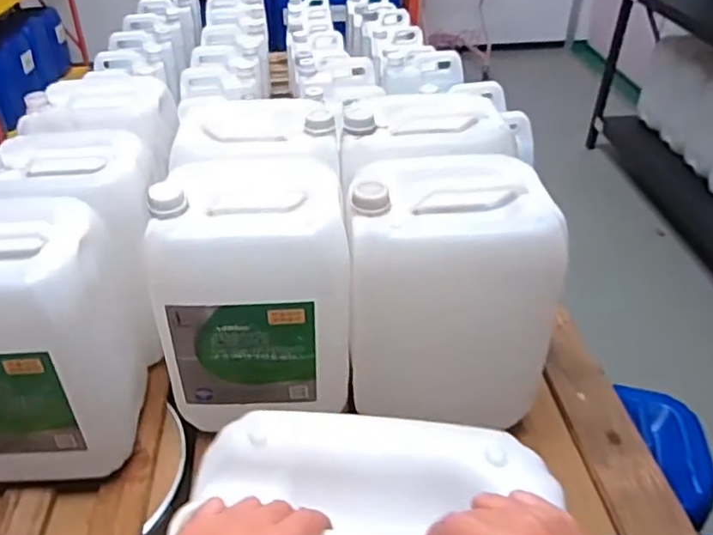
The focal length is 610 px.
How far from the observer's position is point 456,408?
36.02 inches

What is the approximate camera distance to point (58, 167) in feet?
3.158

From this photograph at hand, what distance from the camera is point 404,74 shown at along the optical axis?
156.9 cm

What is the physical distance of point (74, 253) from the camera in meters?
0.748

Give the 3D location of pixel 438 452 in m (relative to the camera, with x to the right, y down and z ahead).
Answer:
(0.056, 0.130, 0.439)

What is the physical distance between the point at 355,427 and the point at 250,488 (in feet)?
0.294

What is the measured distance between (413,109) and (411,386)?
48.5 centimetres

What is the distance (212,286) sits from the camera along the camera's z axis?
2.611 ft

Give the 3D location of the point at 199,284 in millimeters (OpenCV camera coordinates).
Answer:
(-207, 22, 789)

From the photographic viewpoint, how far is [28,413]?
79.9 centimetres

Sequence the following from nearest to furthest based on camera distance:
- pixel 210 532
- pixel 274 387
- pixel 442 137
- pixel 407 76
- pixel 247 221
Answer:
pixel 210 532, pixel 247 221, pixel 274 387, pixel 442 137, pixel 407 76

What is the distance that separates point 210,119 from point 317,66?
0.616 m

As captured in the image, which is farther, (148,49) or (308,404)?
(148,49)

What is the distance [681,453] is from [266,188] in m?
1.126

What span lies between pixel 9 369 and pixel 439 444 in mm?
582

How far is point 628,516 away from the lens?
0.916 meters

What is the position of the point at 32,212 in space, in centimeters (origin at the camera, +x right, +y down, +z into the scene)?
(-44.9, -7.6, 80.4)

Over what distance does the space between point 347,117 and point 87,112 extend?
1.558 ft

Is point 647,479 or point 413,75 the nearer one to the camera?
point 647,479

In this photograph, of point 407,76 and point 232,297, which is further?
point 407,76

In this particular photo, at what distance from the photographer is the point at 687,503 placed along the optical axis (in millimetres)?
1372

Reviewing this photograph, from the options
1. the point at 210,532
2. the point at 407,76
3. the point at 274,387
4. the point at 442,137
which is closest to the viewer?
the point at 210,532

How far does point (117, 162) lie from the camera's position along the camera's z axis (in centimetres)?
94.0
